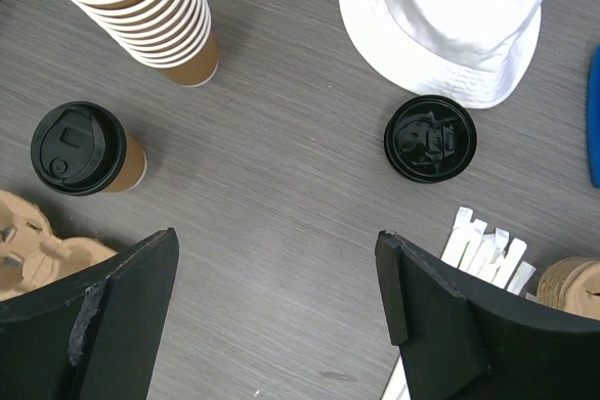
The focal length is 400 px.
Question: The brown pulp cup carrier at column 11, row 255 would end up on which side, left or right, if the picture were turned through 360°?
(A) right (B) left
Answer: (B)

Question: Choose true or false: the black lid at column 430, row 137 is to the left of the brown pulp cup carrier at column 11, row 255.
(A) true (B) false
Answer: (B)

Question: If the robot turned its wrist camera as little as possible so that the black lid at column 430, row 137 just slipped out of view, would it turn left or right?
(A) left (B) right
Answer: (A)

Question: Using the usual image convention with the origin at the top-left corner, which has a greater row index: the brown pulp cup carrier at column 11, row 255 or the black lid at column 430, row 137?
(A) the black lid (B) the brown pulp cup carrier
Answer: (B)

